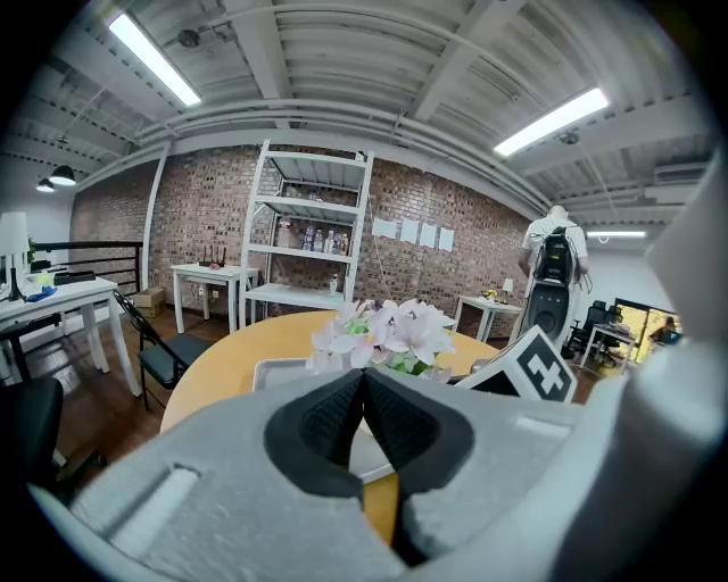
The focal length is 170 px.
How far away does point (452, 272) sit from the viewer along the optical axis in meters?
2.317

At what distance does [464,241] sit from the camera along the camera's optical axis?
7.434ft

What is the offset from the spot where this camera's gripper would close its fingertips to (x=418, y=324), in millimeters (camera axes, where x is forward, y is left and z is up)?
(65, -49, 15)

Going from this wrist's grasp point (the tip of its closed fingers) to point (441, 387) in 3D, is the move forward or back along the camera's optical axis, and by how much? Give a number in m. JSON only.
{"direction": "back", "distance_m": 0.033}

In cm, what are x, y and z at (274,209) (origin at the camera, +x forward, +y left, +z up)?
(163.7, 95.9, 85.1)

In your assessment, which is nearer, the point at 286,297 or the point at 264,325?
the point at 264,325

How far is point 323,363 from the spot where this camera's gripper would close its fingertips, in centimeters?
8.4

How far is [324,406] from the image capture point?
0.073 m

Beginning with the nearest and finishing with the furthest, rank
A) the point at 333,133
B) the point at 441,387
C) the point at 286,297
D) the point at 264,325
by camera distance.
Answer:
the point at 441,387
the point at 264,325
the point at 286,297
the point at 333,133

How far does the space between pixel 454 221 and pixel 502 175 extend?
1111mm

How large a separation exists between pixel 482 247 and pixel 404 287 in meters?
1.456

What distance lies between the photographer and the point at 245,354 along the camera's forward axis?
35.6cm

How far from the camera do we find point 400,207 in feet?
6.760

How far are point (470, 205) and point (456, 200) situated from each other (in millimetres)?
260

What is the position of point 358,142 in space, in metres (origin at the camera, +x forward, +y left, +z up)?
(1.818, 0.064, 1.879)

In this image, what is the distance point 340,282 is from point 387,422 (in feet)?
6.613

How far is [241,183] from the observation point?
1.698m

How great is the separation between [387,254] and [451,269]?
3.228ft

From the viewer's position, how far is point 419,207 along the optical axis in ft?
6.856

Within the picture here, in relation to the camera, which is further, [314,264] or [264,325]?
[314,264]

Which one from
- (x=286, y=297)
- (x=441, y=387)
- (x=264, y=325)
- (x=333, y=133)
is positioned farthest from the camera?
(x=333, y=133)

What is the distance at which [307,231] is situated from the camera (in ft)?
4.635

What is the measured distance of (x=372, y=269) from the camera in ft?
7.035

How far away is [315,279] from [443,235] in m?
1.793

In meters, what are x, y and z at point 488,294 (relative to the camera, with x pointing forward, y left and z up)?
(2.315, -1.921, -0.100)

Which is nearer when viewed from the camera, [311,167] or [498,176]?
[311,167]

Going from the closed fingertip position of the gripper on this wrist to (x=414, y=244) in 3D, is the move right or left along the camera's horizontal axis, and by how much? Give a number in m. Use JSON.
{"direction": "right", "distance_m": 0.657}
